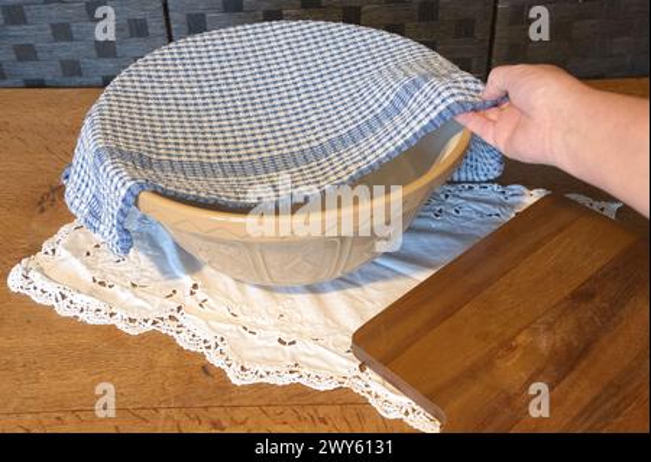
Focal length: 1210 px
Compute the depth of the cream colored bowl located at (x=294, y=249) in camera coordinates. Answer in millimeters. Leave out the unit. 912
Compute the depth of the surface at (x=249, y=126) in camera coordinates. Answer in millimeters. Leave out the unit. 1089
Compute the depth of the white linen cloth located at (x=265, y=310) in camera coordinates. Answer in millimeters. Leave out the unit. 986
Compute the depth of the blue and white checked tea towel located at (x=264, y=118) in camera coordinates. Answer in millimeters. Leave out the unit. 1099
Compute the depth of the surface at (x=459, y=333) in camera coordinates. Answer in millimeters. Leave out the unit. 888
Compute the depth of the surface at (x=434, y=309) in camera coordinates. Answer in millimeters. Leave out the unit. 911
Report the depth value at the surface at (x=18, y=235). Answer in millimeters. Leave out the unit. 1086
